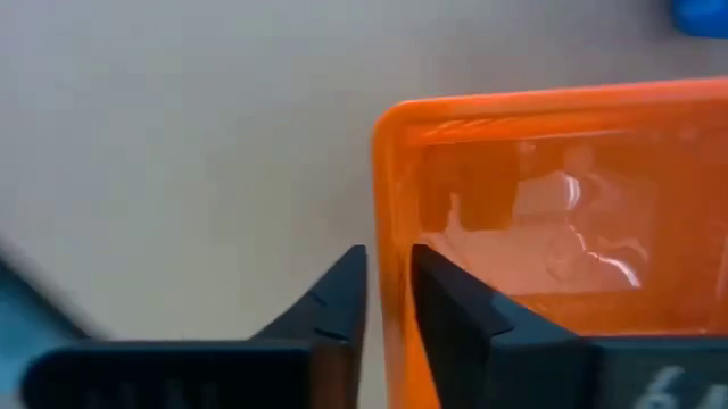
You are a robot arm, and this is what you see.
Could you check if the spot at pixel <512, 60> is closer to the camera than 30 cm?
Yes.
